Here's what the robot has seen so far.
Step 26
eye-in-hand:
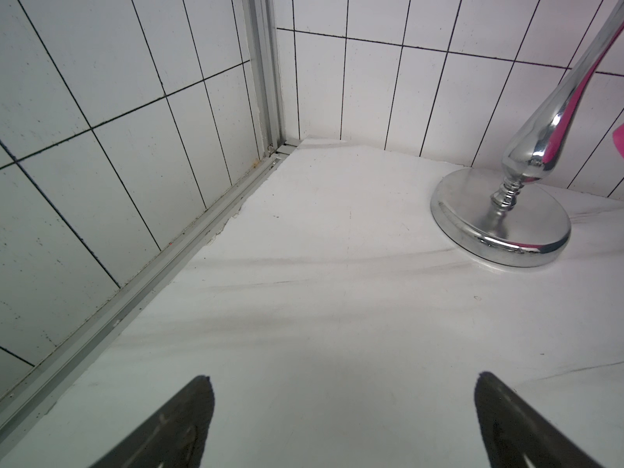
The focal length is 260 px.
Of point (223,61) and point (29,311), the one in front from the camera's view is point (29,311).
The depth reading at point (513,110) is 32 centimetres.
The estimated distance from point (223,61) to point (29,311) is 33 centimetres.
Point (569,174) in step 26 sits 33 centimetres from the camera.
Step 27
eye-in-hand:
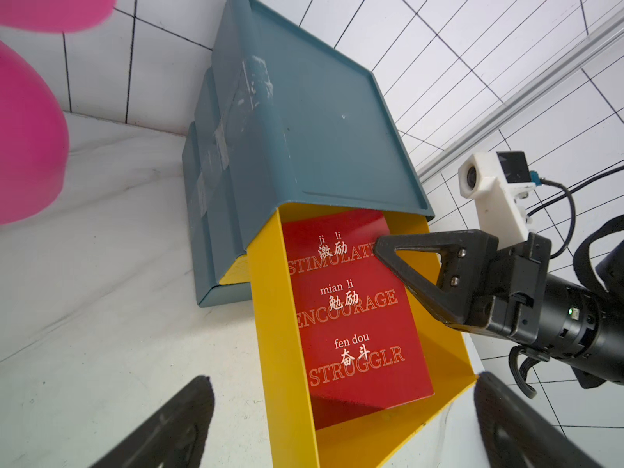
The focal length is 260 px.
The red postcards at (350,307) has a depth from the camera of 20 centimetres.
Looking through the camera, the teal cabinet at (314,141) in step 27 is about 21 centimetres away.
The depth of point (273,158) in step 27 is 18 centimetres.
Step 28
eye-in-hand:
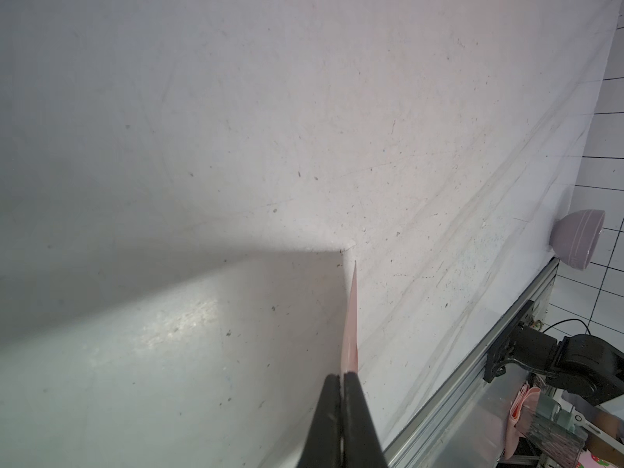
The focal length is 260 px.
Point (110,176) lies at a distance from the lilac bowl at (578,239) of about 67 centimetres.
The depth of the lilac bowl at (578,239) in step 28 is 45 centimetres.
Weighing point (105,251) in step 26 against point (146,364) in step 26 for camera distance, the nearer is point (146,364) in step 26.
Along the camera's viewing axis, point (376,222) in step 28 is 17 centimetres out.
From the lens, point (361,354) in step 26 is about 19 centimetres away.
